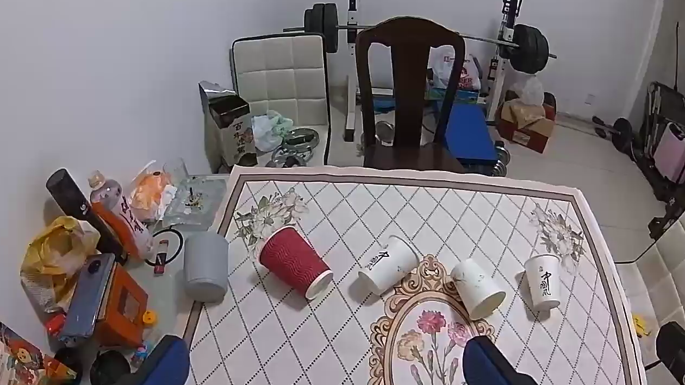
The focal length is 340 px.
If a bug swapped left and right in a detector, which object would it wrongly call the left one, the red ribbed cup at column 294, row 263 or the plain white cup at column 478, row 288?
The plain white cup
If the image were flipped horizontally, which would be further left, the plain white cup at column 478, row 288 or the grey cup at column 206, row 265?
The plain white cup
